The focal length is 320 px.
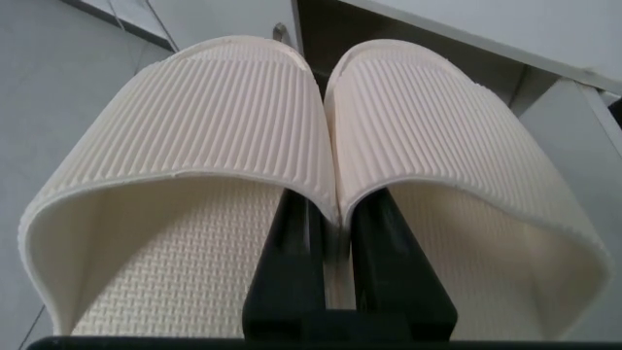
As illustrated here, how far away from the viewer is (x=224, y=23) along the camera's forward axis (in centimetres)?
70.0

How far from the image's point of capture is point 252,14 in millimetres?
622
